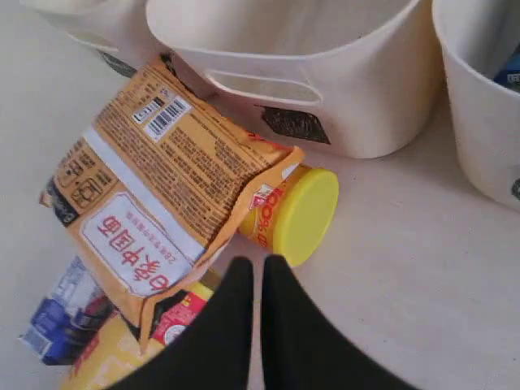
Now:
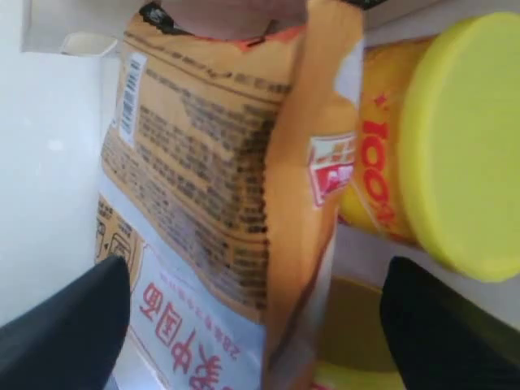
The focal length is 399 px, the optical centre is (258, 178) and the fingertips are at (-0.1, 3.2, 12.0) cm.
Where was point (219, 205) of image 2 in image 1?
[215, 192]
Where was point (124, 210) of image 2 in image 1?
[117, 168]
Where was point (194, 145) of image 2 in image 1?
[211, 163]
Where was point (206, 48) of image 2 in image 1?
[232, 125]
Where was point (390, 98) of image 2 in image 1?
[287, 183]
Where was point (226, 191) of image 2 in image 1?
[223, 188]
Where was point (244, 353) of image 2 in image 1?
[180, 261]
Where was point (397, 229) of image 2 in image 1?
[265, 233]
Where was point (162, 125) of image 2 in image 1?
[190, 144]
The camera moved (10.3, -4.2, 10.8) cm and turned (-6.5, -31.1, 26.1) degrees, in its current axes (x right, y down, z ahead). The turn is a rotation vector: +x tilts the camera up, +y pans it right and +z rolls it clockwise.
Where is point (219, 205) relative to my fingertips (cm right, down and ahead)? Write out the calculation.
Match in image 1: (215, 192)
Lens distortion: small
Corrected for the turn = (215, 192) rotated by (6.5, 31.1, -26.1) degrees = (437, 112)
Parallax in x = 437 - 219 = 218 px
Pixels from centre = 437 - 258 = 179 px
Depth = (focal length * move right - pixels from centre * move ahead) / parallax = (399 * 10.3 - 179 * 10.8) / 218 = (4109.7 - 1933.2) / 218 = 2176.5 / 218 = 10.0 cm
Right of the camera = (x - centre x) * depth / focal length = (219 - 258) * 10.0 / 399 = -1.0 cm
Down from the camera = (y - centre y) * depth / focal length = (205 - 178) * 10.0 / 399 = 0.7 cm
From the fingertips = (right, down, depth) - fingertips = (-1.0, 0.7, 10.0) - (-0.1, 3.2, 12.0) = (-0.9, -2.5, -2.0) cm
Would closing now pinch that exact spot? no
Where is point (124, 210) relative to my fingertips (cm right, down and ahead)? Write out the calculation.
Match in image 1: (117, 168)
Lens distortion: small
Corrected for the turn = (117, 168) rotated by (6.5, 31.1, -26.1) degrees = (332, 137)
Parallax in x = 332 - 124 = 208 px
Pixels from centre = 332 - 258 = 74 px
Depth = (focal length * move right - pixels from centre * move ahead) / parallax = (399 * 10.3 - 74 * 10.8) / 208 = (4109.7 - 799.2) / 208 = 3310.5 / 208 = 15.9 cm
Right of the camera = (x - centre x) * depth / focal length = (124 - 258) * 15.9 / 399 = -5.3 cm
Down from the camera = (y - centre y) * depth / focal length = (210 - 178) * 15.9 / 399 = 1.3 cm
From the fingertips = (right, down, depth) - fingertips = (-5.3, 1.3, 15.9) - (-0.1, 3.2, 12.0) = (-5.2, -1.9, 3.9) cm
Would closing now pinch that exact spot? no
